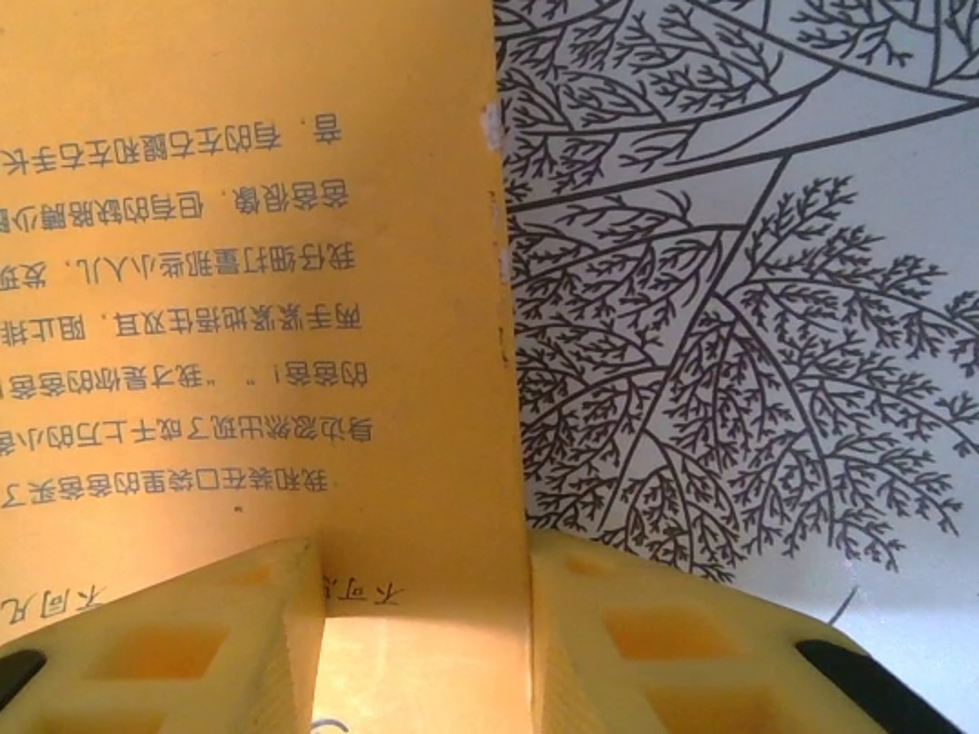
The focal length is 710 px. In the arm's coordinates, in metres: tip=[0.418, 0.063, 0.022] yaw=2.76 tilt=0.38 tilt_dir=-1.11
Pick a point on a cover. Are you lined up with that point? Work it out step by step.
Cover: at (180, 135)
Going straight down, the gripper lands at: (413, 567)
Error right in the image ≈ -0.026 m
Error up in the image ≈ 0.055 m
Image right, in the arm's axes = (cos(yaw), sin(yaw)) = (cos(2.76), sin(2.76)) = (-0.928, 0.372)
Image up, in the arm's axes = (-sin(yaw), cos(yaw)) = (-0.372, -0.928)
Move = error right * image right + error up * image up = -0.026 * (-0.928, 0.372) + 0.055 * (-0.372, -0.928) = (0.004, -0.061) m
Target = tip + move = (0.418, 0.063) + (0.004, -0.061) = (0.422, 0.002) m
Length of the move = sqrt(0.004^2 + (-0.061)^2) = 0.061 m
Lined up (within 0.02 m)? 0.061 >= 0.02, so no
